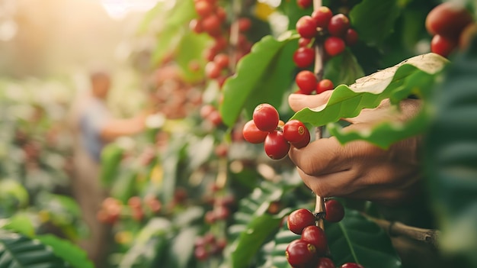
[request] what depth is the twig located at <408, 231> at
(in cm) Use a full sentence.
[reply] The estimated depth of the twig located at <408, 231> from the camera is 33.3 centimeters.
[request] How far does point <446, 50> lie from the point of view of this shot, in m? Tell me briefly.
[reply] The distance between the lens and point <446, 50> is 0.262 meters.
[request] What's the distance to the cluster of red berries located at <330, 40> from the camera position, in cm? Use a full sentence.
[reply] In this image, the depth of the cluster of red berries located at <330, 40> is roughly 33.6 centimeters.
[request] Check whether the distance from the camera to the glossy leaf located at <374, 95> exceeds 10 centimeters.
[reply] Yes.
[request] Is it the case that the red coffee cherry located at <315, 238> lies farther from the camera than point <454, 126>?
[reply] Yes.
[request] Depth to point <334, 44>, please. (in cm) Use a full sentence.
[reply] Relative to the camera, point <334, 44> sits at a depth of 33.4 centimeters.
